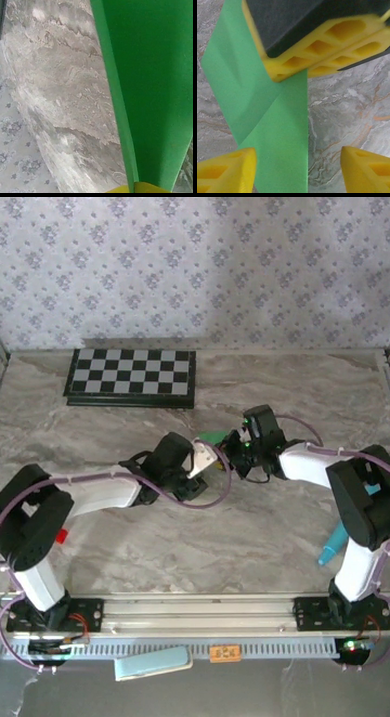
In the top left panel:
The camera sees the spot at (177, 181) at a depth of 6 inches.
The green paper near (175, 44) appears at a camera distance of 4 inches.
As the crow flies, the spot at (134, 85) to the spot at (116, 183) is 7 inches.
Seen from the camera, the spot at (116, 183) lies at a depth of 10 inches.
The spot at (163, 21) is at a depth of 4 inches.
From the camera's viewpoint, the closer of the spot at (134, 85) and the spot at (119, 190) is the spot at (119, 190).
